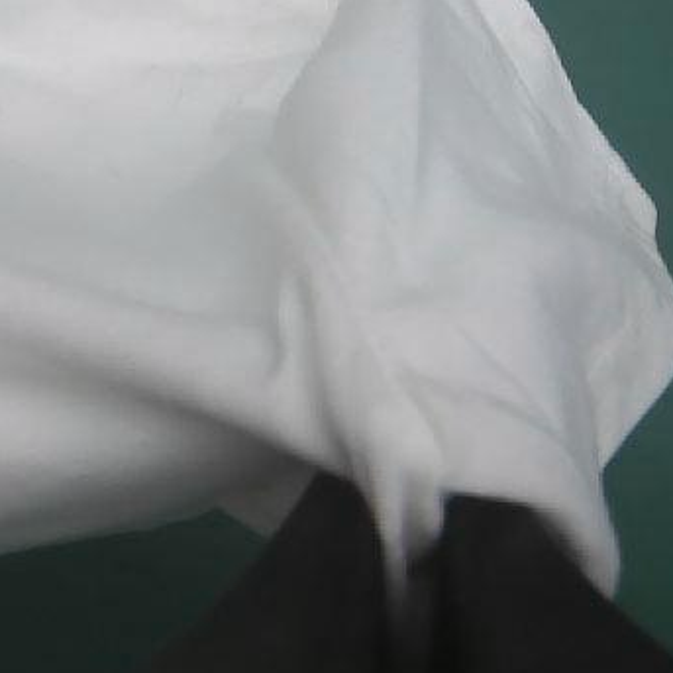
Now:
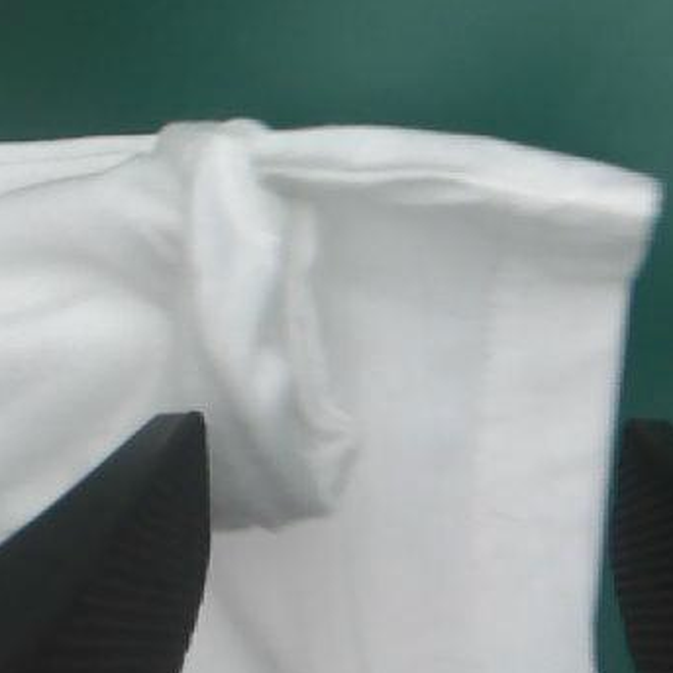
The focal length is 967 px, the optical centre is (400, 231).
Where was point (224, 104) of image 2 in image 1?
out of view
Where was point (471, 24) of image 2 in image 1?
out of view
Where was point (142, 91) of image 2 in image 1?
out of view
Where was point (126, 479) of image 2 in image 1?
on the gripper
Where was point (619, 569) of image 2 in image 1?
on the gripper
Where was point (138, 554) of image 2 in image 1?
on the gripper
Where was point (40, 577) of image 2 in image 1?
on the gripper
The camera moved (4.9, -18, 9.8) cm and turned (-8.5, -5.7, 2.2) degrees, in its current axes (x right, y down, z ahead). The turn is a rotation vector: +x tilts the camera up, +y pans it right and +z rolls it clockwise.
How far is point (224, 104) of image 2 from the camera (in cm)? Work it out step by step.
Match in image 1: out of view, so can't triangulate
Depth by eye ≈ 18.0 cm
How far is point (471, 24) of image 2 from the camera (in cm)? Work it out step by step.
Match in image 1: out of view, so can't triangulate
Depth by eye ≈ 17.0 cm
